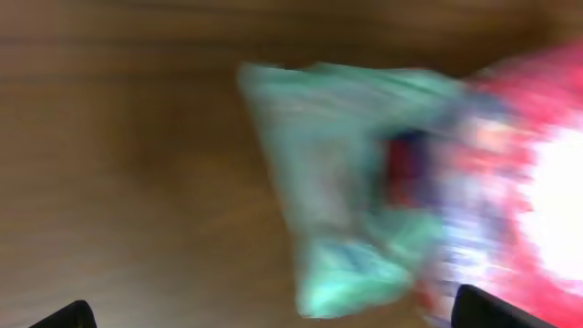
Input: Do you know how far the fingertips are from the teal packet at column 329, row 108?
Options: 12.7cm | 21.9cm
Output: 12.7cm
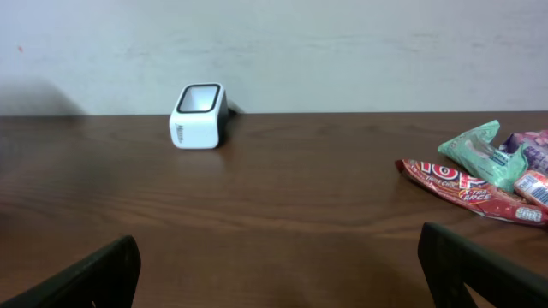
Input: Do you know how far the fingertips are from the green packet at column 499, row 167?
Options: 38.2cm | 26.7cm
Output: 38.2cm
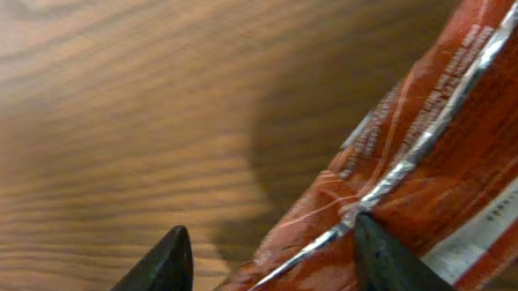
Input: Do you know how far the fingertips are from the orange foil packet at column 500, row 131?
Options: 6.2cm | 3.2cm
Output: 6.2cm
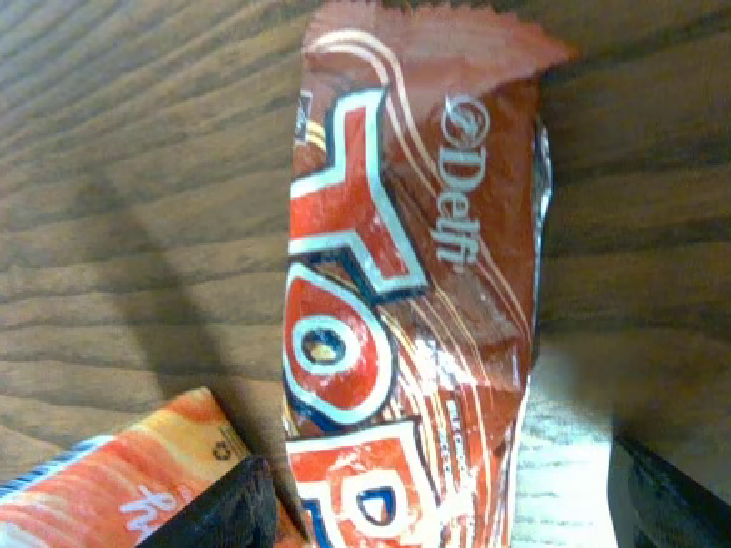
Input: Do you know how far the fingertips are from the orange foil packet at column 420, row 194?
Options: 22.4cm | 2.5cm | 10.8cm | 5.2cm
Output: 5.2cm
